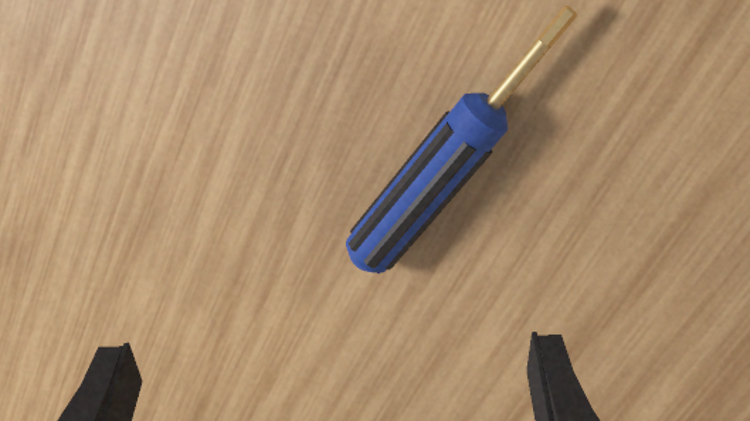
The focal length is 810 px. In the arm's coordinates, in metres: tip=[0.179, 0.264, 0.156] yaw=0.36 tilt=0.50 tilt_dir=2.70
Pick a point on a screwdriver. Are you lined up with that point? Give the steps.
Screwdriver: pixel (441, 165)
Going straight down, the gripper lands at: (494, 162)
Offset right in the picture ≈ -0.010 m
Offset up in the picture ≈ 0.003 m
Picture right, in the arm's axes = (cos(yaw), sin(yaw)) = (cos(0.36), sin(0.36)) = (0.936, 0.352)
Picture up, in the arm's axes = (-sin(yaw), cos(yaw)) = (-0.352, 0.936)
Move = offset right · picture right + offset up · picture up = -0.010 · (0.936, 0.352) + 0.003 · (-0.352, 0.936) = (-0.010, -0.001) m
Target = tip + move = (0.179, 0.264) + (-0.010, -0.001) = (0.169, 0.263) m
Distance to move = √((-0.010)² + (-0.001)²) = 0.010 m
Lined up (within 0.02 m)? 0.010 < 0.02, so yes
